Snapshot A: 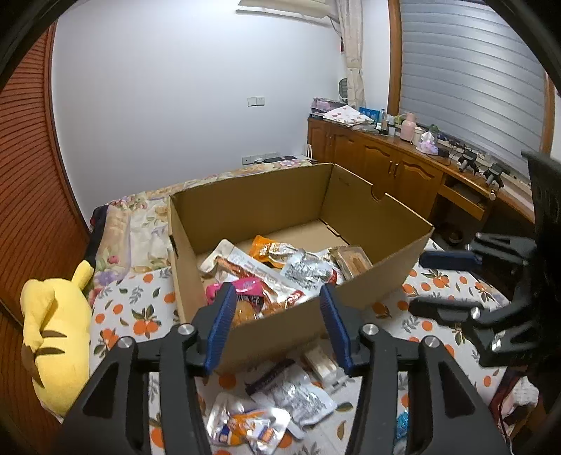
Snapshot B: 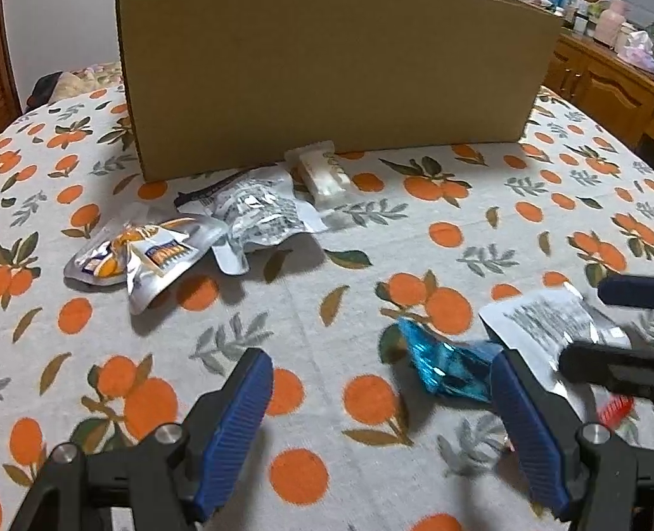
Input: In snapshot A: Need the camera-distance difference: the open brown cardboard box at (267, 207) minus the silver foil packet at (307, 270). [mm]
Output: by 74 millimeters
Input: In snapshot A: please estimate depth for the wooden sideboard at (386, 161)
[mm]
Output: Roughly 1410 millimeters from the viewpoint.
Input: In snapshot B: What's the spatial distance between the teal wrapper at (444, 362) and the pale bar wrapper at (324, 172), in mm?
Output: Looks like 132 millimeters.
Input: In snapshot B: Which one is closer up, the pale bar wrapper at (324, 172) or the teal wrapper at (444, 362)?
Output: The teal wrapper is closer.
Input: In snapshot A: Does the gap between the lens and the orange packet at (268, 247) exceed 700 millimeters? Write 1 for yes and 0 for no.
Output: 0
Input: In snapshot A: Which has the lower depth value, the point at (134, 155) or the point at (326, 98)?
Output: The point at (134, 155) is nearer the lens.
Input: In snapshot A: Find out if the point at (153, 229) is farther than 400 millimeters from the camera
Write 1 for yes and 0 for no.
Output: 1
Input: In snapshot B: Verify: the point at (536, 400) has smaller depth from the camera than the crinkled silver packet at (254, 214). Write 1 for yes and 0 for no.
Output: 1
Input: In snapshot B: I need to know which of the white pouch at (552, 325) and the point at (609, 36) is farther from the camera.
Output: The point at (609, 36), it's more distant.
